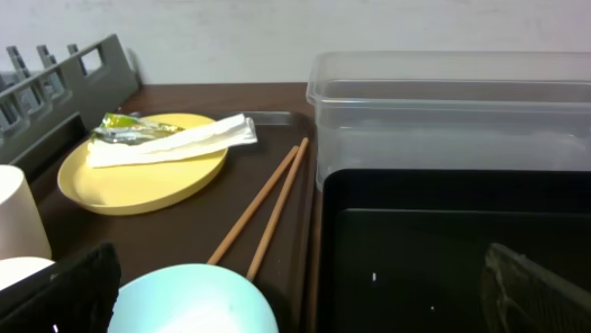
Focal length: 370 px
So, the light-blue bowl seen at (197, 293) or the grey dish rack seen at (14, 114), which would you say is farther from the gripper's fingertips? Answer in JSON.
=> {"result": "grey dish rack"}
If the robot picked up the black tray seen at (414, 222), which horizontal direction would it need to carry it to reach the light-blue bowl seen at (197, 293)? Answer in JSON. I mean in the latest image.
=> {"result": "left"}
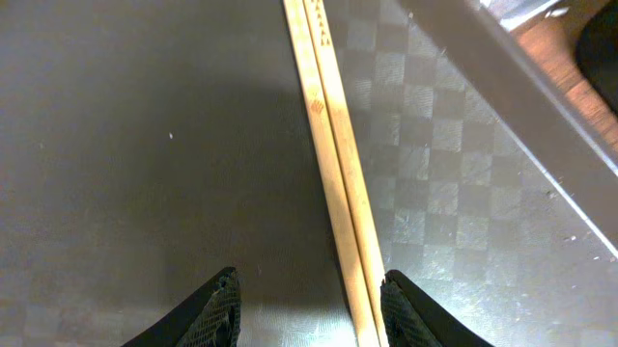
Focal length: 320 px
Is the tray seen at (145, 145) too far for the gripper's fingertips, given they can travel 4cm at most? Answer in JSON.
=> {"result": true}
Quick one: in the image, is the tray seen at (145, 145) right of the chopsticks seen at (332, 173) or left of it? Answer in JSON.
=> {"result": "left"}
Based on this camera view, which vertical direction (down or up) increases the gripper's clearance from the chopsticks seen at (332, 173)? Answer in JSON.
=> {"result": "down"}
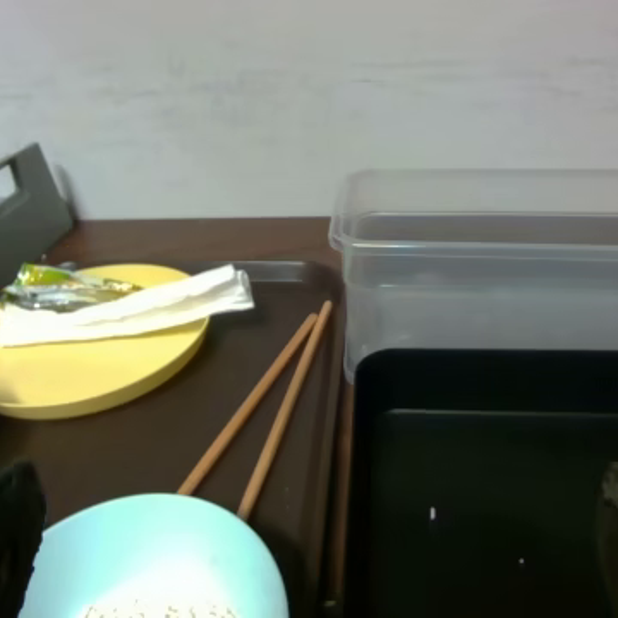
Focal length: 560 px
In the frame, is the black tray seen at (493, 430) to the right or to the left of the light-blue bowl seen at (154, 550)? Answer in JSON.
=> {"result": "right"}
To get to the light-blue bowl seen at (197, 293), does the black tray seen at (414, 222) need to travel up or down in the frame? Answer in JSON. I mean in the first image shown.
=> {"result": "down"}
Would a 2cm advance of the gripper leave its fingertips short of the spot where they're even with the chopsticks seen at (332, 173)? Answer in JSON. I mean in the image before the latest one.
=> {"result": true}
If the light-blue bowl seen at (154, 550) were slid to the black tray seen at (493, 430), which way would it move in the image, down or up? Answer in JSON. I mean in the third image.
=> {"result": "up"}
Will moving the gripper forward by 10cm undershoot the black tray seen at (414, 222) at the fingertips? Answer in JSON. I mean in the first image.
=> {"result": true}
